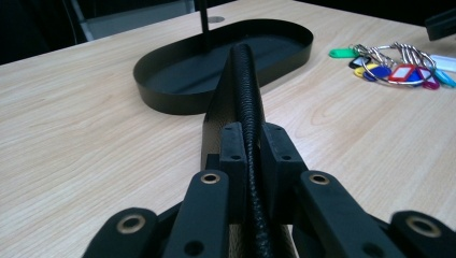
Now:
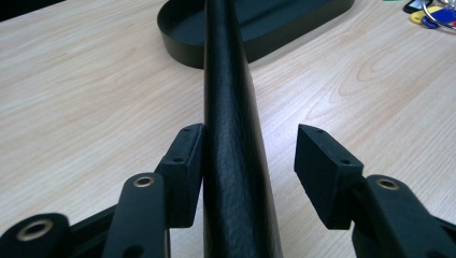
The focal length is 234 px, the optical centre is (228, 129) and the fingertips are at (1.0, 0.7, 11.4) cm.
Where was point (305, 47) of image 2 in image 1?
[267, 96]
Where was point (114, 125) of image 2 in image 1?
[82, 167]
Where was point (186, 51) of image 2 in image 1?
[159, 98]
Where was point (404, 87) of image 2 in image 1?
[351, 130]
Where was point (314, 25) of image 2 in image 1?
[275, 76]
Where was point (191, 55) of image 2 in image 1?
[164, 102]
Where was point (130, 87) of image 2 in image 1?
[103, 131]
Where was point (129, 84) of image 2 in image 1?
[102, 128]
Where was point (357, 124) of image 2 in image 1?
[310, 163]
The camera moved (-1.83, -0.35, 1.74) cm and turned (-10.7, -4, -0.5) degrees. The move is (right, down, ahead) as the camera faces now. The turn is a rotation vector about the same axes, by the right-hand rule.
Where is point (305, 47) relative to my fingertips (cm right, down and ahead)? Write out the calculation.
Same point in image 1: (267, 96)
Lens distortion: small, but the shift is too small to rely on once the turn is undone
Depth by eye ≈ 27.2 cm
Right of the camera ≈ 9.1 cm
Down from the camera ≈ -9.5 cm
From the fingertips = (right, down, depth) − fingertips = (9.1, -9.5, 27.2) − (1.0, 0.7, 11.4) = (8.1, -10.2, 15.8) cm
Is that point where the fingertips would close? no
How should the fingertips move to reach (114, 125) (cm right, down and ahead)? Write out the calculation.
Same point in image 1: (82, 167)
Lens distortion: small
Without the rotation = (82, 167) rotated by (10.7, 4, 0.5) degrees = (105, 121)
Parallax in x = 105 − 114 = -9 px, too small to triangulate
Depth by eye ≈ 22.3 cm
Right of the camera = (x − centre x) × depth ÷ focal length = (114 − 228) × 22.3 ÷ 234 = -10.9 cm
Down from the camera = (y − centre y) × depth ÷ focal length = (125 − 129) × 22.3 ÷ 234 = -0.4 cm
From the fingertips = (right, down, depth) − fingertips = (-10.9, -0.4, 22.3) − (1.0, 0.7, 11.4) = (-11.9, -1.1, 10.9) cm
Is that point where the fingertips would close? no
